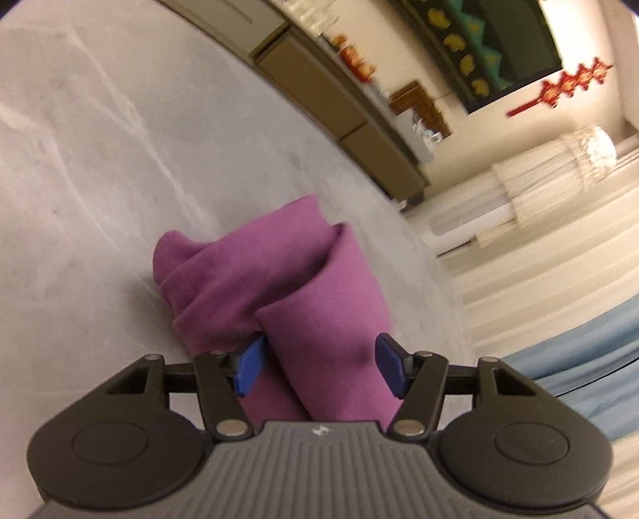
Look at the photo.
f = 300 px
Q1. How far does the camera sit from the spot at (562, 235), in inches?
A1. 60.2

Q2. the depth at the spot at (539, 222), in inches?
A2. 65.8

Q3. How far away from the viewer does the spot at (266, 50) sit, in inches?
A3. 39.5

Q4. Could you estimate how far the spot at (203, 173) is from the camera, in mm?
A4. 243

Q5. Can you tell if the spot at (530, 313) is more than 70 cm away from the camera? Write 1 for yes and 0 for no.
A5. 1

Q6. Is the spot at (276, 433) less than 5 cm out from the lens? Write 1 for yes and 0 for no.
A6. 0

